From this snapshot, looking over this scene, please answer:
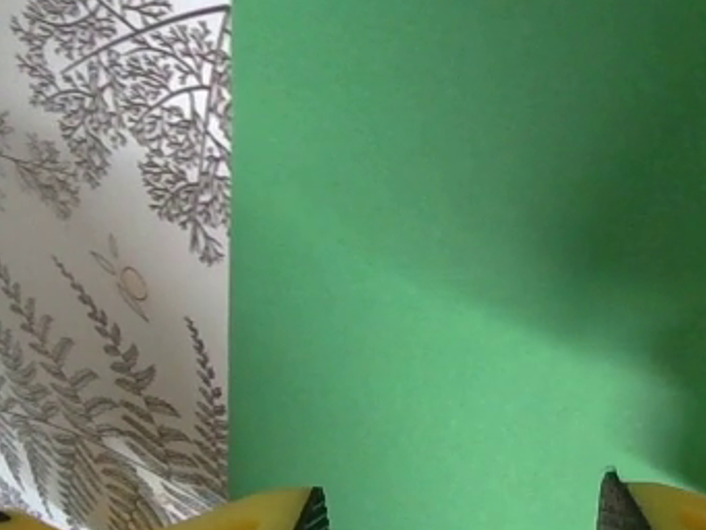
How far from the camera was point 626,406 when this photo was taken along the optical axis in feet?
0.34

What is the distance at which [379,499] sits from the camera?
145 millimetres

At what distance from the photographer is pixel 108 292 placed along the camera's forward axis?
6.99 inches

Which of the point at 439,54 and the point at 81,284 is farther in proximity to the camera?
the point at 81,284

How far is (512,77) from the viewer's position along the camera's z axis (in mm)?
95

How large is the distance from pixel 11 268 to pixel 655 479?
0.518ft

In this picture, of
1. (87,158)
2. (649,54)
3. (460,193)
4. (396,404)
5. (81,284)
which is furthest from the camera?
(81,284)

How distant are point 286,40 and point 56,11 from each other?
0.188ft

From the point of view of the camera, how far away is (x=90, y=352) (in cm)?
19.3

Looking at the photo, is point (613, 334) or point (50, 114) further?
point (50, 114)

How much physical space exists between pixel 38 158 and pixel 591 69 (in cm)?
12.6

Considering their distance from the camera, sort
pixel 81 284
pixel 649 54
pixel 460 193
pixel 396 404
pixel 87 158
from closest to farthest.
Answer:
pixel 649 54 → pixel 460 193 → pixel 396 404 → pixel 87 158 → pixel 81 284

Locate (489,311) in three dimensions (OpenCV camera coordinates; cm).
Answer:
(1.9, 0.6, 11.2)

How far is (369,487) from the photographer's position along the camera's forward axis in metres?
0.14

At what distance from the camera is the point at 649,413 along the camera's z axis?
101 mm

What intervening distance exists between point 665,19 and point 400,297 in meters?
0.06

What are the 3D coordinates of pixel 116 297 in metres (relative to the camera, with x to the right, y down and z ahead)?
(-0.048, 0.006, 0.176)

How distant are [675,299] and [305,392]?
0.07m

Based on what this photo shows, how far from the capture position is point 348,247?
0.12 meters

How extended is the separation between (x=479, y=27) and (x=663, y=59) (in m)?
0.02

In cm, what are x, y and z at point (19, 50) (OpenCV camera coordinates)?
(-6.4, -4.2, 16.4)

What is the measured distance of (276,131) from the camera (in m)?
0.12
